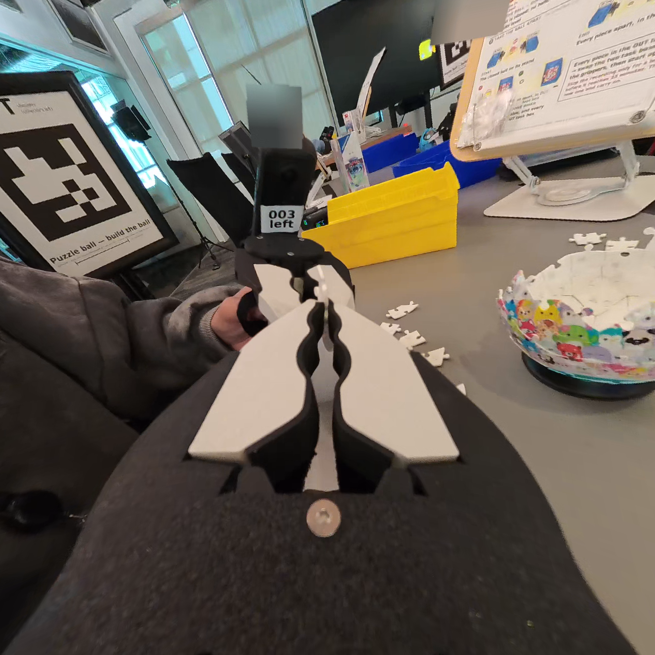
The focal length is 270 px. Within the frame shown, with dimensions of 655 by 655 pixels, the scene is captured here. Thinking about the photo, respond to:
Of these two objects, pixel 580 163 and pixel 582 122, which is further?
pixel 580 163

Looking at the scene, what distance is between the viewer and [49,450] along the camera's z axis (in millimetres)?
254

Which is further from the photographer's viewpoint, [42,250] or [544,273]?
[42,250]

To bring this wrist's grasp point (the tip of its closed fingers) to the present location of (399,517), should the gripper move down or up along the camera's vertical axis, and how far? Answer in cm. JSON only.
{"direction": "down", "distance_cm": 4.4}

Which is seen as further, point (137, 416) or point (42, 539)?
point (137, 416)

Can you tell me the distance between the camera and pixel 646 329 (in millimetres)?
157

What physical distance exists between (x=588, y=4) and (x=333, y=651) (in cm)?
64.3

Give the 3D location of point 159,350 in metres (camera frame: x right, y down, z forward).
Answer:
(-0.225, 0.030, 0.368)

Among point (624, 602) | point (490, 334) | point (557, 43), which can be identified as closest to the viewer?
point (624, 602)

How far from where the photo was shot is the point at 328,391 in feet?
1.064

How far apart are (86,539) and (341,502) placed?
4.6cm

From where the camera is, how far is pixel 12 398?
248mm

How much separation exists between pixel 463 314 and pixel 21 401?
47.3 centimetres

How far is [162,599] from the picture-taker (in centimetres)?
4.0

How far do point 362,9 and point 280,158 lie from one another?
12.960ft

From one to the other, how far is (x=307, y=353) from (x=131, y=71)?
569.9 cm

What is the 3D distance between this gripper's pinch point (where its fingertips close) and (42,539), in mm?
293

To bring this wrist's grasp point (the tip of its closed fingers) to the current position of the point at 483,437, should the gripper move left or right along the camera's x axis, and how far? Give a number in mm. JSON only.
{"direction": "right", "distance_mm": 39}

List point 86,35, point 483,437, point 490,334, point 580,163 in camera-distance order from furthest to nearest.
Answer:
point 86,35
point 580,163
point 490,334
point 483,437

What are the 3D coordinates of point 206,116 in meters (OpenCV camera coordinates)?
(-1.926, -3.345, 4.363)

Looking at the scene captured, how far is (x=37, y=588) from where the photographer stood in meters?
0.201

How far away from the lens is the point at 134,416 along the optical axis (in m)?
0.354

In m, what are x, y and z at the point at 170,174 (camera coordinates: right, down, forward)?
(-2.424, -2.360, 4.249)

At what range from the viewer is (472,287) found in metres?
0.387

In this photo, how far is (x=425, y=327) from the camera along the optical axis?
353mm

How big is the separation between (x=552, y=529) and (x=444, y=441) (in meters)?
0.023

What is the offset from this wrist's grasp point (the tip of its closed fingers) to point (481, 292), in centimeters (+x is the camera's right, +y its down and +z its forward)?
(21.0, -3.8, 23.0)
